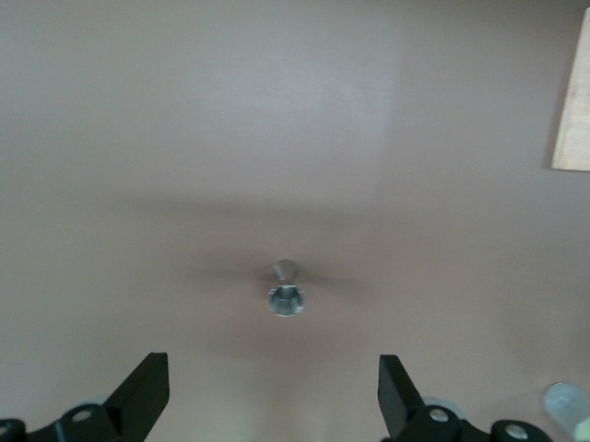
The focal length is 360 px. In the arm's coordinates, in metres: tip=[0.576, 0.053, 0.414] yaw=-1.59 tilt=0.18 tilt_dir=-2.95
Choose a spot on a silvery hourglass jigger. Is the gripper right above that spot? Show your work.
Silvery hourglass jigger: pixel (287, 293)
Spot straight below the gripper: (281, 195)
Error right in the picture ≈ 0.005 m
Error up in the picture ≈ -0.121 m
Picture right, in the arm's axes = (cos(yaw), sin(yaw)) = (cos(-1.59), sin(-1.59)) = (-0.019, -1.000)
Picture up, in the arm's axes = (-sin(yaw), cos(yaw)) = (1.000, -0.019)
Move = error right × picture right + error up × picture up = 0.005 × (-0.019, -1.000) + (-0.121) × (1.000, -0.019) = (-0.121, -0.003) m
Goal = tip + move = (0.576, 0.053) + (-0.121, -0.003) = (0.455, 0.050) m
Distance to move = √((-0.121)² + (-0.003)²) = 0.121 m
Lined up (within 0.02 m)? 0.121 ≥ 0.02, so no
